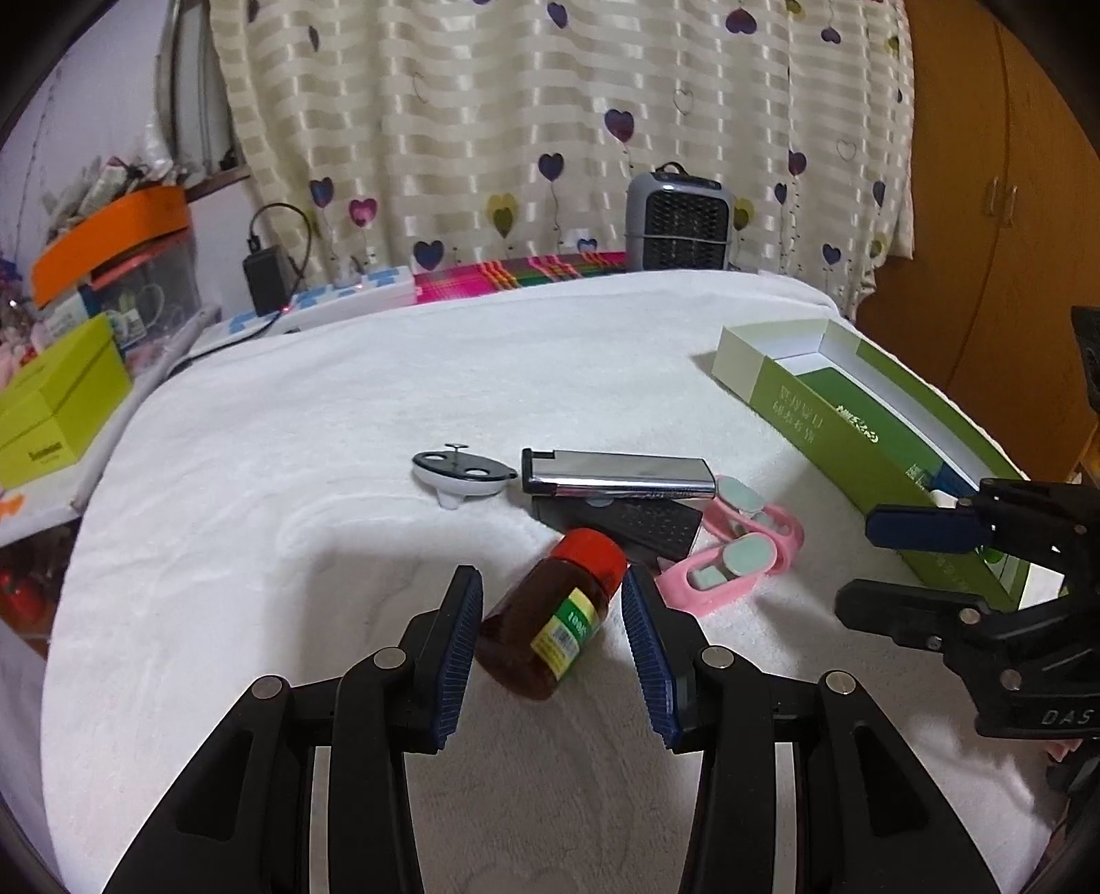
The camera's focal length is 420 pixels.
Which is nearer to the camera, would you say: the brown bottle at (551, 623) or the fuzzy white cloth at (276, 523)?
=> That's the brown bottle.
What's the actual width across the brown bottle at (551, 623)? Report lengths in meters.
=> 0.027 meters wide.
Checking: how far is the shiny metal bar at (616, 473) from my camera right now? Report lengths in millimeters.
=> About 159 millimeters.
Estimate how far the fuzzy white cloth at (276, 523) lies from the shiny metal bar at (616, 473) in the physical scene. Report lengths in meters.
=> My estimate is 0.157 meters.
